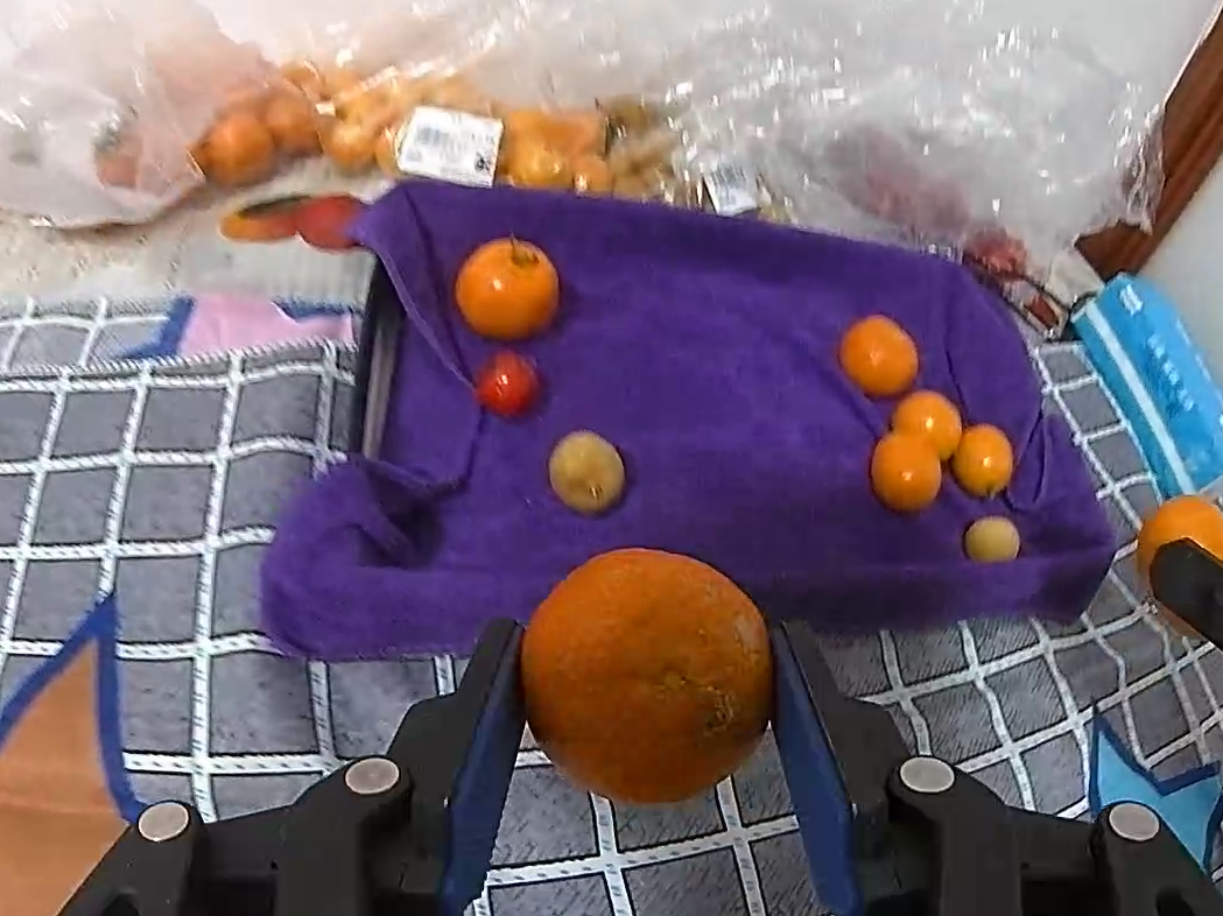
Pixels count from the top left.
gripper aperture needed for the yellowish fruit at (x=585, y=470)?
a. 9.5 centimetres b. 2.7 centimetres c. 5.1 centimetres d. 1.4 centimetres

b.

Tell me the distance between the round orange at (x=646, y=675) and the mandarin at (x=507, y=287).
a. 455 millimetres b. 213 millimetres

b.

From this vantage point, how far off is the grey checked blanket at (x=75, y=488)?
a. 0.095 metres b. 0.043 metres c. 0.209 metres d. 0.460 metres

c.

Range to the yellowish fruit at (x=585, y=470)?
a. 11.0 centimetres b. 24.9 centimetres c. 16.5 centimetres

b.

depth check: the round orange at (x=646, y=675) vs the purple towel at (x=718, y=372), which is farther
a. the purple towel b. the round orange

a.

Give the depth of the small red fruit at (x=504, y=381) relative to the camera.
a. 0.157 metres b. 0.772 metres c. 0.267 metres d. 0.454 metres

c.

